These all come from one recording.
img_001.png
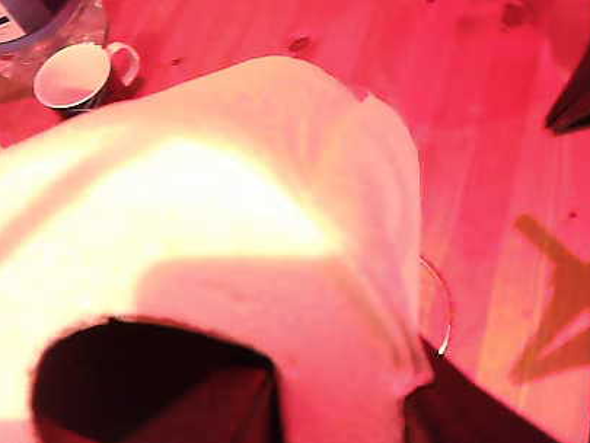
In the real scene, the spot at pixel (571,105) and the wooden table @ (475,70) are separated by 14.3 in, point to point.
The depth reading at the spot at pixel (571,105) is 12.5 in.
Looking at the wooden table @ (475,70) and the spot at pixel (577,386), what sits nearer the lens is the spot at pixel (577,386).
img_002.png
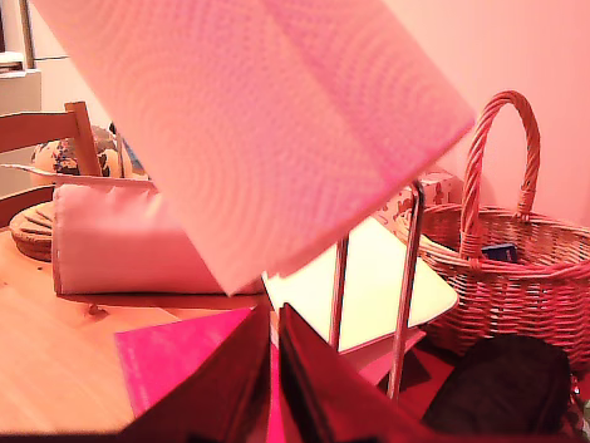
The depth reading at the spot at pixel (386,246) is 23.9 in.
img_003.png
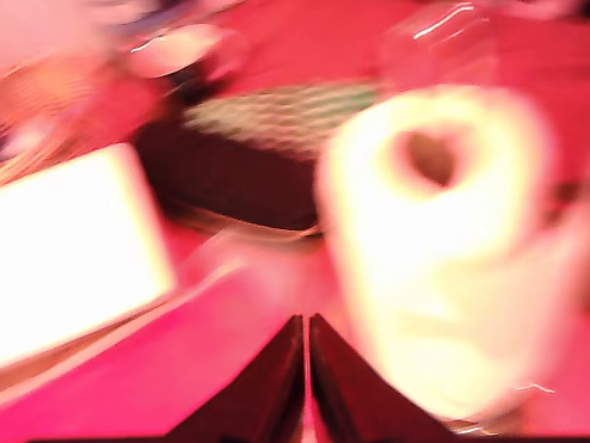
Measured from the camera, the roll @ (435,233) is 9.3 in away.
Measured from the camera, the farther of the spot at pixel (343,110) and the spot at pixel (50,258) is the spot at pixel (343,110).
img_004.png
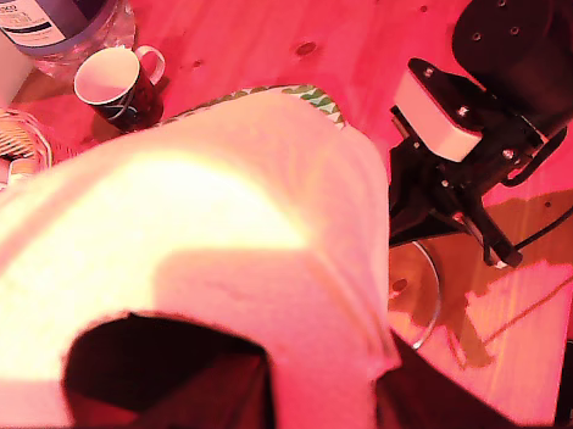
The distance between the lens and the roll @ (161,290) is 4.1 in.
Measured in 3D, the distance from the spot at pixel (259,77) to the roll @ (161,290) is 24.4 in.
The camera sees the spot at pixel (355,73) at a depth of 26.2 in.
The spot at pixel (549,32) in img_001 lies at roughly 26.2 in from the camera.
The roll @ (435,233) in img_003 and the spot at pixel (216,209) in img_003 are 11.8 in apart.
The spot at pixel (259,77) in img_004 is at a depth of 27.4 in.
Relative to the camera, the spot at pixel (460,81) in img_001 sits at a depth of 26.1 in.
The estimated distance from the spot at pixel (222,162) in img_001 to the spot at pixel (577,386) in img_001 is 19.6 in.
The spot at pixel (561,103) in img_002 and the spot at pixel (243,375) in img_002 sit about 27.2 in from each other.
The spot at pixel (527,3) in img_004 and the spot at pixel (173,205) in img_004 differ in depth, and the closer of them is the spot at pixel (173,205) in img_004.
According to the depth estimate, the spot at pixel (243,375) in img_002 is 3.7 in from the camera.
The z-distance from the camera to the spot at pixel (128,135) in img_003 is 22.7 in.
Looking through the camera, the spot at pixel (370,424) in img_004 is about 4.2 in away.
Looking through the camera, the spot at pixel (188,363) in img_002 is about 22.3 in away.
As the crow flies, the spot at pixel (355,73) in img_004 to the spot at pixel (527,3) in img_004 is 13.9 in.
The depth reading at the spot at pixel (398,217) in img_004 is 17.1 in.
